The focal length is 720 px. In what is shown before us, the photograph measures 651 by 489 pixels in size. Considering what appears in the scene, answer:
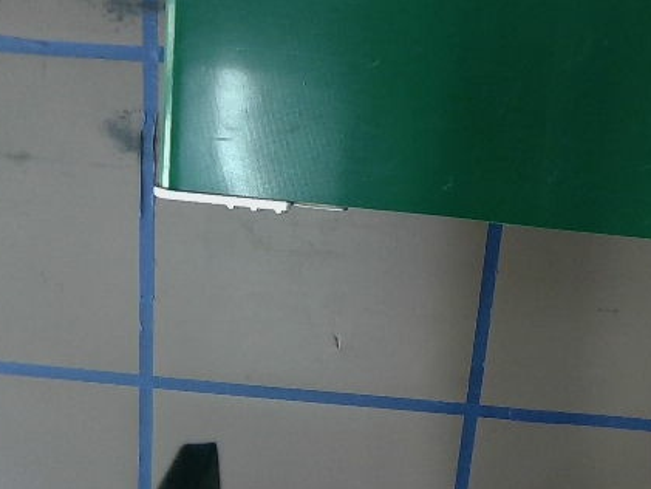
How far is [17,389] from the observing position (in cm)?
56.1

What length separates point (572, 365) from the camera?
1.677 feet

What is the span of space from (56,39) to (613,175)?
366mm

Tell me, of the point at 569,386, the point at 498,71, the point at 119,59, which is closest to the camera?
the point at 498,71

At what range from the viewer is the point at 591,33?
376 millimetres

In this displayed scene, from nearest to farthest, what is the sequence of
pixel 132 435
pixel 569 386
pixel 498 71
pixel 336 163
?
pixel 498 71 → pixel 336 163 → pixel 569 386 → pixel 132 435

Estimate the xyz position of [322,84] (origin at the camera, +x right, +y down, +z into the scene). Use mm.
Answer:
(-2, -91, 401)

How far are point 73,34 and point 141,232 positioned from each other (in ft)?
0.461

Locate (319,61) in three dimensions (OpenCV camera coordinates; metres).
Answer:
(-0.004, -0.103, 0.397)

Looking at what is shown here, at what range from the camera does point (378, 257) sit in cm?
50.2

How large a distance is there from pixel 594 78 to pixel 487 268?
0.162 meters

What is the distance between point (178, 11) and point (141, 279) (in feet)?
0.674

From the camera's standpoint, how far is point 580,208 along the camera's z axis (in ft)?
1.324

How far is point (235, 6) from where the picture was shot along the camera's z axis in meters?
0.394

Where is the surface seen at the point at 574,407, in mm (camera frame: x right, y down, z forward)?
(182, 119, 521)

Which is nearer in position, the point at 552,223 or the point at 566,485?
the point at 552,223

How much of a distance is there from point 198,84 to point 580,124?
0.218 m

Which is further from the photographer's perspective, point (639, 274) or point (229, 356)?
point (229, 356)

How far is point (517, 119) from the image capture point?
394 millimetres

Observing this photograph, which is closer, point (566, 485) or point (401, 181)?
point (401, 181)

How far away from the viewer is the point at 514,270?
0.495 metres

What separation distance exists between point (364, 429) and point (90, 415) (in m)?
0.205

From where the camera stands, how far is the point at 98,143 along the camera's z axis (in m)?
0.498
